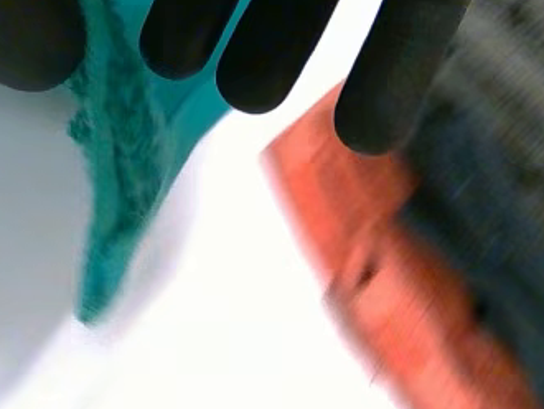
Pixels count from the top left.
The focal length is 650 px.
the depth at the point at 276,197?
313mm
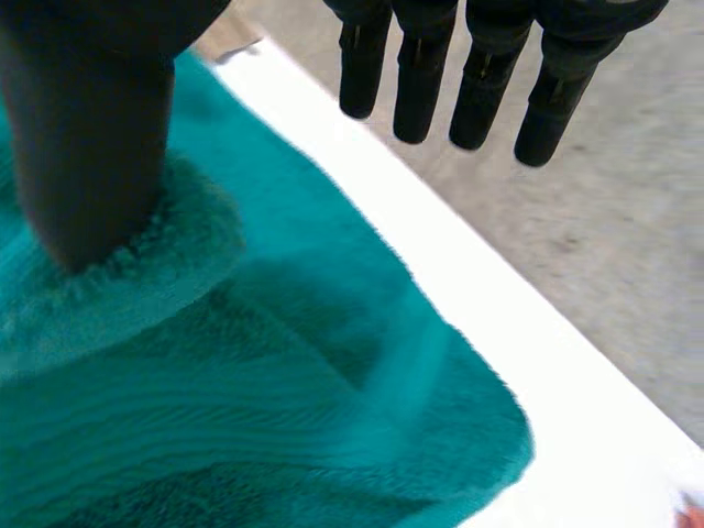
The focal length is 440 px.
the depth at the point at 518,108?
576mm
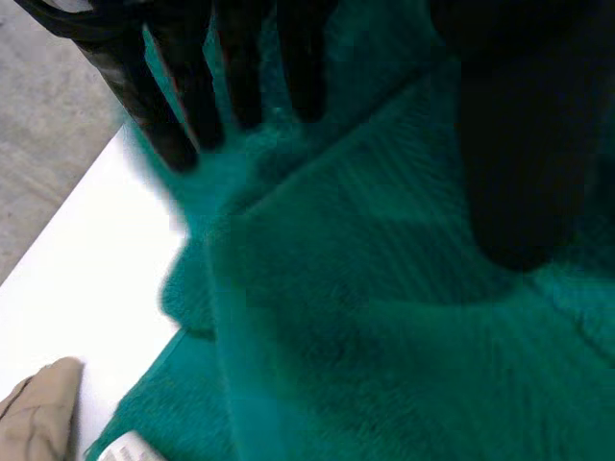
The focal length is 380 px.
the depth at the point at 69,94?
498mm
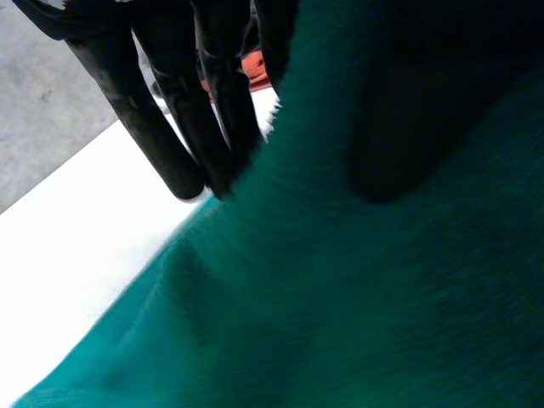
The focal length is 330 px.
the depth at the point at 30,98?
573mm
